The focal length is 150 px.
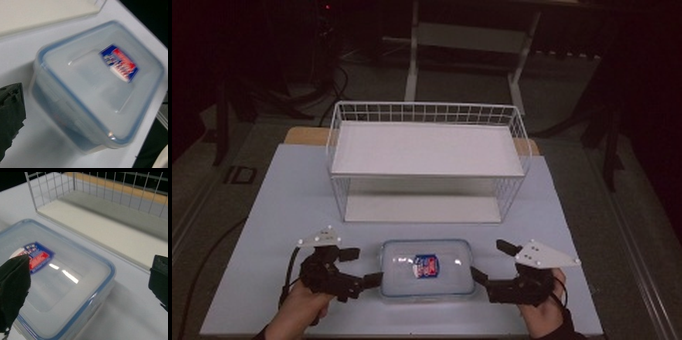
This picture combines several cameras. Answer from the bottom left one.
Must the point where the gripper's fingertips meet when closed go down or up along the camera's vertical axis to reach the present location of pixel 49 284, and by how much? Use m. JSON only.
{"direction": "down", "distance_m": 0.025}

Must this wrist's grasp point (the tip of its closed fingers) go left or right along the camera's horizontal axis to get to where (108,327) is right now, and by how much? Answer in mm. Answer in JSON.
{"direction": "right", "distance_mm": 31}

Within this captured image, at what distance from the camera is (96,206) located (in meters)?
0.397

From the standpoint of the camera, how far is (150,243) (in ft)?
0.973

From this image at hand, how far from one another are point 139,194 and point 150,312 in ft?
1.193

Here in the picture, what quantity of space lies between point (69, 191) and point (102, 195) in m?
0.114

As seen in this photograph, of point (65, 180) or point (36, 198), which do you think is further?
point (65, 180)

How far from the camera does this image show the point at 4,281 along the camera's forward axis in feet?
0.205

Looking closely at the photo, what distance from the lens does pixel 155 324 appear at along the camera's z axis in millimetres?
206

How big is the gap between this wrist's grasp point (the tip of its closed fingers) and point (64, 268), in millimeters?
76

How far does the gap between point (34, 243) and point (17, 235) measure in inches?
1.53

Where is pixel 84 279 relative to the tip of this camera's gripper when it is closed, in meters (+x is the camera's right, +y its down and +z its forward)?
(-0.002, 0.020, 0.061)

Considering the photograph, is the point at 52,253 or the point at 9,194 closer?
the point at 52,253

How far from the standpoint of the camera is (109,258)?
0.289m

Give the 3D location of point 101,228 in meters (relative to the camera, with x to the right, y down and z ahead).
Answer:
(0.036, -0.060, 0.331)

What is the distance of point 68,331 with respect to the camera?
0.139 meters

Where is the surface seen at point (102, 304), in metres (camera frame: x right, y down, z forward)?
(0.027, 0.071, 0.226)

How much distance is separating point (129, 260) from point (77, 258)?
12.1 cm

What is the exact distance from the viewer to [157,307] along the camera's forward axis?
0.222m

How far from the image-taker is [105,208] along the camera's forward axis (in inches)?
15.36

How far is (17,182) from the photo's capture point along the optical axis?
63.7cm

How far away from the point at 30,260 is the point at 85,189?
0.376 meters

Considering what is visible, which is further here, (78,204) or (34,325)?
(78,204)

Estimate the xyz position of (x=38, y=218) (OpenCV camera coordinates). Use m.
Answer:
(-0.120, -0.098, 0.390)

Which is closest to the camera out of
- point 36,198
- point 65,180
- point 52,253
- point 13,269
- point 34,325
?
point 13,269

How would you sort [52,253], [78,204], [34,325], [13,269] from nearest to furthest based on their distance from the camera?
[13,269] < [34,325] < [52,253] < [78,204]

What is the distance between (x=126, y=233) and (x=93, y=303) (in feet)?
0.661
